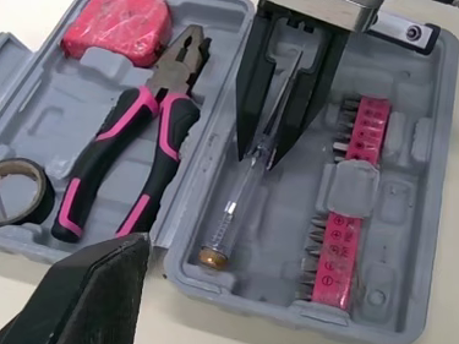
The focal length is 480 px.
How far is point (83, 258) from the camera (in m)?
0.080
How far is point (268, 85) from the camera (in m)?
0.234
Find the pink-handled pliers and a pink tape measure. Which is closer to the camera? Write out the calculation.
Pink-handled pliers: at (113, 143), depth ≈ 26.0 cm
Pink tape measure: at (115, 21), depth ≈ 30.3 cm
Compare the depths: 26.0 < 30.3
Closer to the camera: pink-handled pliers
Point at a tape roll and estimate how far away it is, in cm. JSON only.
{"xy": [11, 191], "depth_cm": 25.2}
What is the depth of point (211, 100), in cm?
27.0
